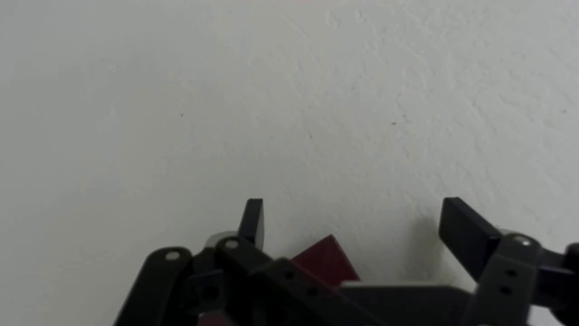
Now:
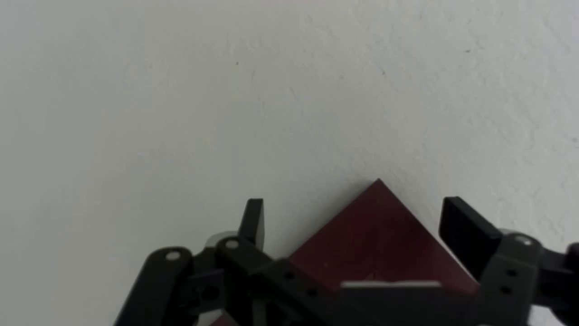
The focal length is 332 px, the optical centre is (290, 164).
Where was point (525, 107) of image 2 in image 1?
[447, 185]
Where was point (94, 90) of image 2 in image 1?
[60, 127]
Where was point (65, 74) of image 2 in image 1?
[41, 110]
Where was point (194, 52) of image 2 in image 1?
[149, 101]
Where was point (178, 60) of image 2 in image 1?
[134, 107]
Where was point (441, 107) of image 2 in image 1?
[362, 176]
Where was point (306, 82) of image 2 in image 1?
[239, 137]
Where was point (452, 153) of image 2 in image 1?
[366, 225]
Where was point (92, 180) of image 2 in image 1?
[33, 210]
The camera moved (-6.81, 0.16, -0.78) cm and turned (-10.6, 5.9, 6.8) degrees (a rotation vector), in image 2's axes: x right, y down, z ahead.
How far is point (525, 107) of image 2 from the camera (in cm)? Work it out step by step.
In image 1: (447, 185)
Lens distortion: small
Without the rotation = (447, 185) rotated by (10.6, -5.9, -6.8) degrees = (406, 108)
Disparity in x = 406 - 525 = -119 px
Pixels from centre = 406 - 290 = 116 px
Depth = (focal length · move right - pixels from centre · move ahead) / disparity = (332 · (-6.81) - 116 · (-0.78)) / (-119) = (-2260.92 - (-90.48)) / (-119) = -2170.44 / (-119) = 18.2 cm
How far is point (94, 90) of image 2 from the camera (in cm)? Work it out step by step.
In image 1: (60, 127)
Lens distortion: small
Without the rotation = (60, 127) rotated by (10.6, -5.9, -6.8) degrees = (-11, 90)
Disparity in x = -11 - 94 = -105 px
Pixels from centre = -11 - 290 = -301 px
Depth = (focal length · move right - pixels from centre · move ahead) / disparity = (332 · (-6.81) - (-301) · (-0.78)) / (-105) = (-2260.92 - 234.78) / (-105) = -2495.7 / (-105) = 23.8 cm
